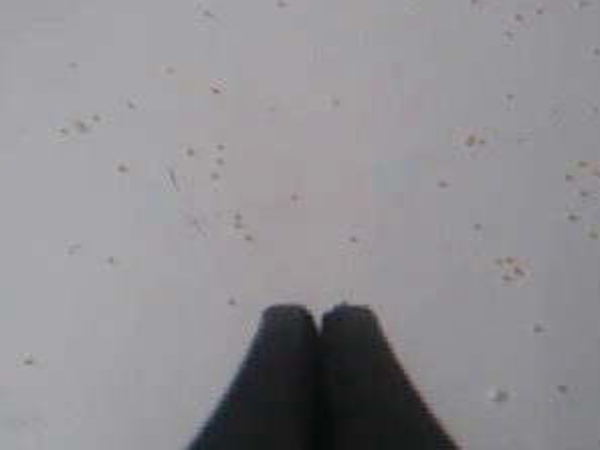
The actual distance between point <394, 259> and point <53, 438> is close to 10.9 cm.
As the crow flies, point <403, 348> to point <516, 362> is 3.2 cm.
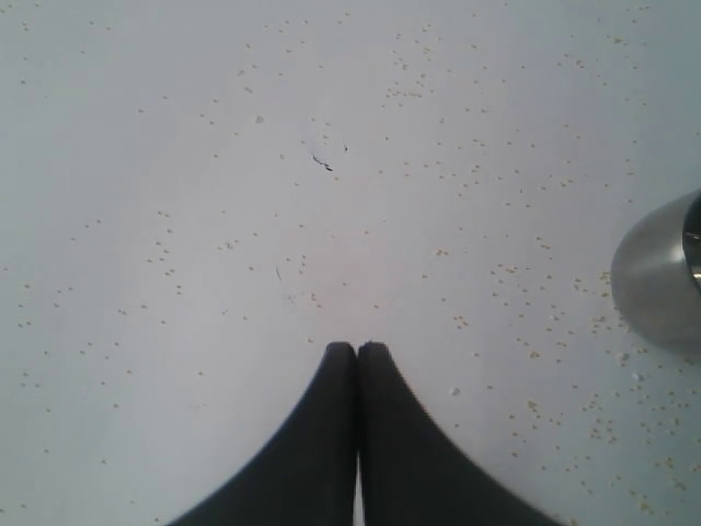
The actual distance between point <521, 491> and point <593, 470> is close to 3.7 cm.
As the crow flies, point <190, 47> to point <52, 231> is 13.9 cm.
